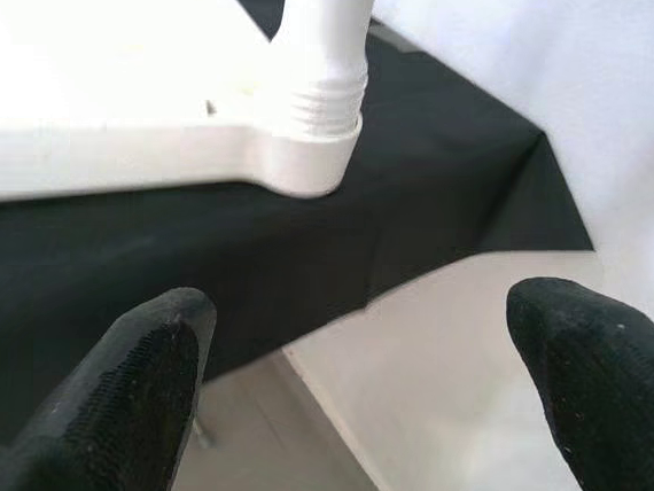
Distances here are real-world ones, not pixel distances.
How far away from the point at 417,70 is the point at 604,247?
21.9cm

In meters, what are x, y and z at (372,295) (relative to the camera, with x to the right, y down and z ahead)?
(0.034, 0.038, 0.356)

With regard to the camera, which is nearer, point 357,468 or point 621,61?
point 621,61

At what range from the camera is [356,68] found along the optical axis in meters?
0.24

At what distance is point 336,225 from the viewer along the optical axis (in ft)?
0.94

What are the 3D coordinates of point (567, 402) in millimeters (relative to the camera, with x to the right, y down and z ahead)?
(40, 26, 78)

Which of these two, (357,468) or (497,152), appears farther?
(357,468)

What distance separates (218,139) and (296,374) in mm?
732

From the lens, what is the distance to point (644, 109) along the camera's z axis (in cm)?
33.3

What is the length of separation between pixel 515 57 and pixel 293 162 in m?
0.25

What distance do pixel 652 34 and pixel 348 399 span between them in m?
0.66

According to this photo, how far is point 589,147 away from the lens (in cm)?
36.9

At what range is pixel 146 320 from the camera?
79 millimetres

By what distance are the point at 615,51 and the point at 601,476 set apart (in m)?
0.36

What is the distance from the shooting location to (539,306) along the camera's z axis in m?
0.09

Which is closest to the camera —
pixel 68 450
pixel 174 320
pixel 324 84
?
pixel 68 450

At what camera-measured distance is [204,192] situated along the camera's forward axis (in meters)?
0.26

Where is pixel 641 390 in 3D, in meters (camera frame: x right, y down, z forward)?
(0.043, 0.020, 0.063)

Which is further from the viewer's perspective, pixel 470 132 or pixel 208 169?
pixel 470 132

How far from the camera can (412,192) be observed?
0.32m

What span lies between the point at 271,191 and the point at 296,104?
0.05 metres

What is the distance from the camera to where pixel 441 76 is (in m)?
0.43

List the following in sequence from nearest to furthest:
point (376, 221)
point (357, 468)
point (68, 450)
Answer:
point (68, 450) → point (376, 221) → point (357, 468)
